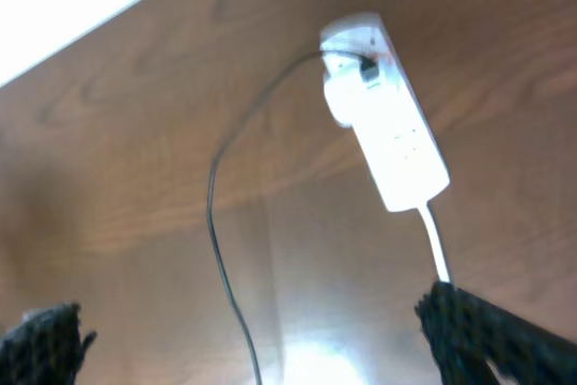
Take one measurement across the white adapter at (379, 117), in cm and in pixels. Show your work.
Actual size ≈ 28.5 cm
Endpoints: (336, 23), (446, 265)
Apparent size = √((446 − 336)² + (265 − 23)²) = 266 px
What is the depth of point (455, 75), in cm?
36.2
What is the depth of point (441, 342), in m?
0.084
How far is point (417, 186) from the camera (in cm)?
34.1
